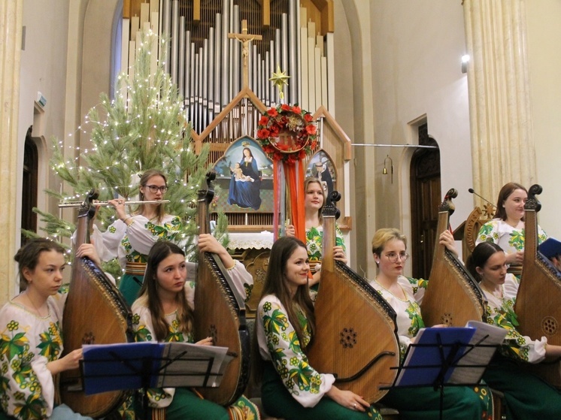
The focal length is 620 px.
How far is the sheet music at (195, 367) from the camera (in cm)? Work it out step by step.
Endpoints: (161, 356), (234, 356)
True span ≈ 30.1 cm
Span in pixels = 234 − 161 = 73 px
Depth = focal length × true span ÷ span in pixels = 620 × 30.1 ÷ 73 = 255.6 cm
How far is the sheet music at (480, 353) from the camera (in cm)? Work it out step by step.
Endpoints: (485, 323), (466, 385)
True span ≈ 32.6 cm
Span in pixels = √((485 − 466)² + (385 − 323)²) = 65 px
Depth = focal length × true span ÷ span in pixels = 620 × 32.6 ÷ 65 = 311.0 cm
